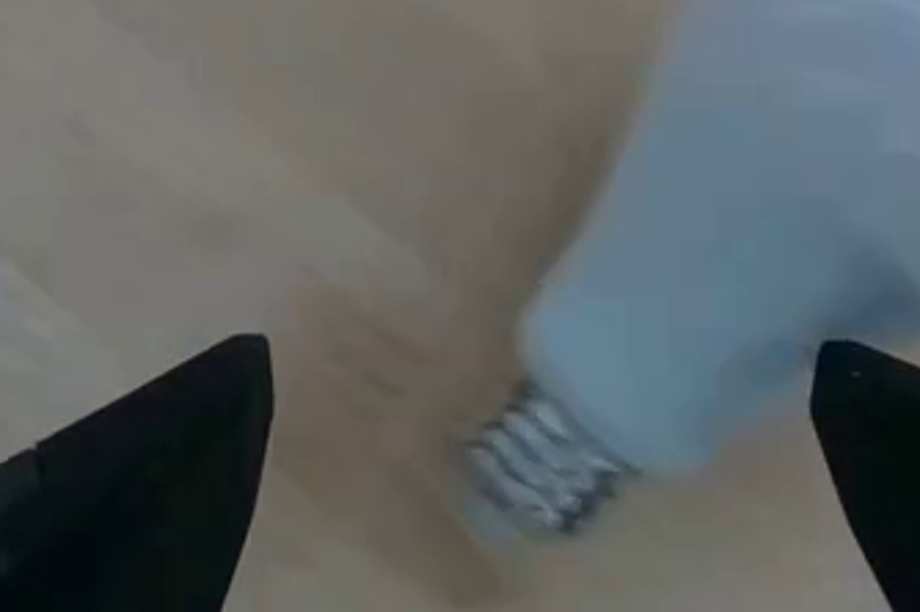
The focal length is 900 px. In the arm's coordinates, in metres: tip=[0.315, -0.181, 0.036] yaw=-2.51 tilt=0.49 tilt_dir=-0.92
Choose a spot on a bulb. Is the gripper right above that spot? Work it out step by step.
Bulb: at (678, 315)
Where the gripper would land: (532, 360)
Offset right in the image ≈ 0.020 m
Offset up in the image ≈ 0.007 m
Image right, in the arm's axes = (cos(yaw), sin(yaw)) = (cos(-2.51), sin(-2.51)) = (-0.807, -0.590)
Image up, in the arm's axes = (-sin(yaw), cos(yaw)) = (0.590, -0.807)
Move = offset right · image right + offset up · image up = 0.020 · (-0.807, -0.590) + 0.007 · (0.590, -0.807) = (-0.012, -0.017) m
Target = tip + move = (0.315, -0.181) + (-0.012, -0.017) = (0.303, -0.198) m
Distance to move = √((-0.012)² + (-0.017)²) = 0.021 m
Lined up (within 0.02 m)? 0.021 ≥ 0.02, so no
